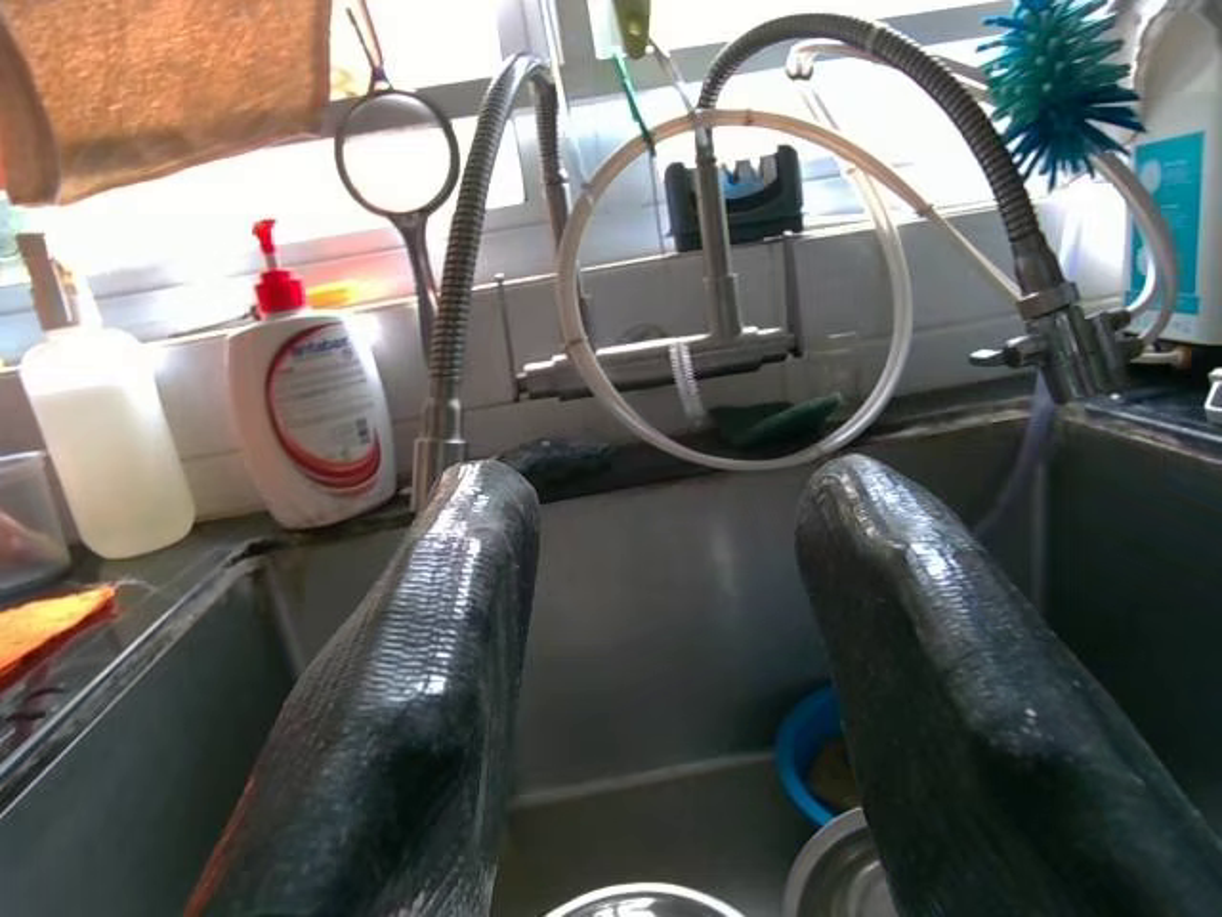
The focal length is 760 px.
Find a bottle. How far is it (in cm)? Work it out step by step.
Pixel: (308, 396)
Edges: (265, 220), (336, 519)
Size in pixels = √((336 - 265)² + (519 - 220)²) = 307 px
Actual size ≈ 18.3 cm
Depth = focal length × actual size / size in pixels = 760 × 18.3 / 307 = 45.3 cm
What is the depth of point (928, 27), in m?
0.505
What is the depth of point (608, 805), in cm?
50.2
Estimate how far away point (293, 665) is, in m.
0.472
